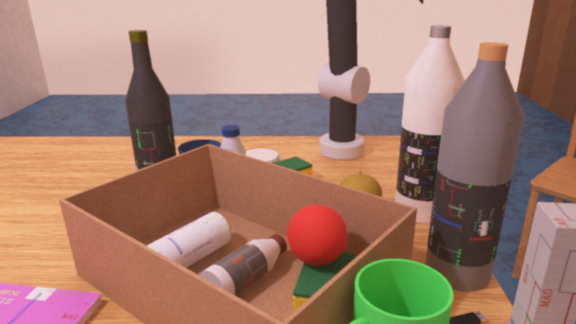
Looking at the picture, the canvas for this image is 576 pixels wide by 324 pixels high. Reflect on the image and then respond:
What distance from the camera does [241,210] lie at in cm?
77.4

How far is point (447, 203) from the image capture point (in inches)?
22.28

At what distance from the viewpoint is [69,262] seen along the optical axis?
67.1 cm

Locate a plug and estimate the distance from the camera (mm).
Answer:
(465, 321), 534 mm

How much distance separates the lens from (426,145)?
2.330 ft

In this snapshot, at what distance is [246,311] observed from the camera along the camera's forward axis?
401mm

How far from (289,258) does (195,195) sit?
21.4cm

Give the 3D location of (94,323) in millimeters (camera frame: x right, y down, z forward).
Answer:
(-236, 197, 552)

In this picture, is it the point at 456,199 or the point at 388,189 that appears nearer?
the point at 456,199

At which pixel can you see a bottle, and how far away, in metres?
[148,108], 0.782 metres

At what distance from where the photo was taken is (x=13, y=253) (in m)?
0.696

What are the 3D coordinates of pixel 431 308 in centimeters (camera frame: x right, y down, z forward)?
(14.8, 15.2, 46.8)

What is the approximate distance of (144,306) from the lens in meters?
0.533

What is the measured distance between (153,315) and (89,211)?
192 mm

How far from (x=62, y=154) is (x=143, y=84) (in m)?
0.427

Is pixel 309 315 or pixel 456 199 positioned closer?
pixel 309 315

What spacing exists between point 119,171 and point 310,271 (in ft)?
1.870

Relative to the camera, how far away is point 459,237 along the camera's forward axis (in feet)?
1.864

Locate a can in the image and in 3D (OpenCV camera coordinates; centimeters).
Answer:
(194, 240), at (-13.0, 10.9, 63.6)

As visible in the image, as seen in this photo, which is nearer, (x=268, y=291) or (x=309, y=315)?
(x=309, y=315)
